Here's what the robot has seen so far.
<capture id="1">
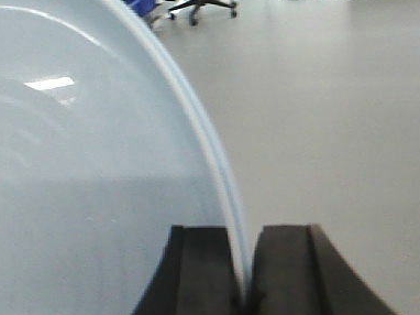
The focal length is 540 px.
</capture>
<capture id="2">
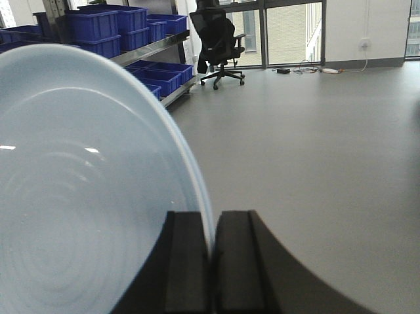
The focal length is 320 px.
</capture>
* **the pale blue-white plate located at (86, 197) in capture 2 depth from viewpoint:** 19.7 cm
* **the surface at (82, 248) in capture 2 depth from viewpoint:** 19.1 cm
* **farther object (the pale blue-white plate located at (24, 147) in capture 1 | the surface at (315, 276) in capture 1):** the pale blue-white plate located at (24, 147) in capture 1
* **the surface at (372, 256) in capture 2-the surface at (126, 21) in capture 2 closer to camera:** the surface at (372, 256) in capture 2
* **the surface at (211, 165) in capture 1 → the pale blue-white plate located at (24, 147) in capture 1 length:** 9.8 cm
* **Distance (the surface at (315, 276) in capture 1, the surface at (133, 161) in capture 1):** 12.1 cm
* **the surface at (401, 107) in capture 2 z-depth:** 274.5 cm
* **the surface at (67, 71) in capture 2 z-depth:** 18.4 cm
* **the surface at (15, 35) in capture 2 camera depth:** 240.9 cm
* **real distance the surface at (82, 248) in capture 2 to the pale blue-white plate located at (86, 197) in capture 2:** 3.0 cm
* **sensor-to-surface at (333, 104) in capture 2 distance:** 300.7 cm
